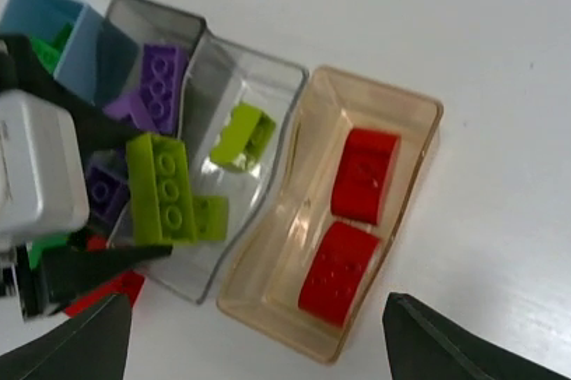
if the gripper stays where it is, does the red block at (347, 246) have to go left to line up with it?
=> yes
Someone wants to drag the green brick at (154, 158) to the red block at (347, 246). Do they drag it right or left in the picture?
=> right
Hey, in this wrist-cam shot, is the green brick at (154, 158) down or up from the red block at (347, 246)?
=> up
